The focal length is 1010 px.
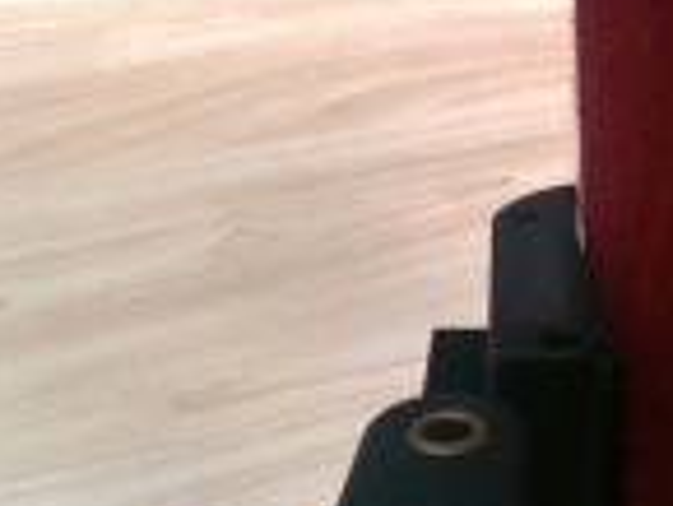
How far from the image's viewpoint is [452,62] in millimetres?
427

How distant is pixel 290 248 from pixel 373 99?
0.303 feet

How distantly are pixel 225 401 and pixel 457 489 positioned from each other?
229 millimetres

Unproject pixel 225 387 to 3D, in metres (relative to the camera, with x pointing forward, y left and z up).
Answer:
(0.295, 0.030, -0.038)

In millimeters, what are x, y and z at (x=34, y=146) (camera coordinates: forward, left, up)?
(365, 100, 36)

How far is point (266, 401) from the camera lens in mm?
292

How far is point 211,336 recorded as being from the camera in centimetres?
30.9

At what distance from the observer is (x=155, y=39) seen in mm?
418

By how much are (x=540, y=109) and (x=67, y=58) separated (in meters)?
0.184

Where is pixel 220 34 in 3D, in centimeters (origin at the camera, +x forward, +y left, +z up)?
(42.4, 4.5, 8.9)

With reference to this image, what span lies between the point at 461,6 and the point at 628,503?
15.88 inches

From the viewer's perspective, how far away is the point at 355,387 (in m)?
0.298

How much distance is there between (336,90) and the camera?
40.4cm

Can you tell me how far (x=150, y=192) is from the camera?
353 millimetres

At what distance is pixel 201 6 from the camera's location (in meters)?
0.438

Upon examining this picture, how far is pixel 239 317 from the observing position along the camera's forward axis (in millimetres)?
315
